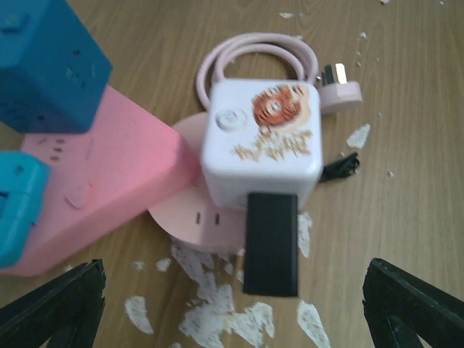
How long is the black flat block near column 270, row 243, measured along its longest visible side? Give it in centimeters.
4.7
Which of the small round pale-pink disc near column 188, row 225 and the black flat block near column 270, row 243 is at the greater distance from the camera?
small round pale-pink disc
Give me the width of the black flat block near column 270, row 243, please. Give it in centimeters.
2.4
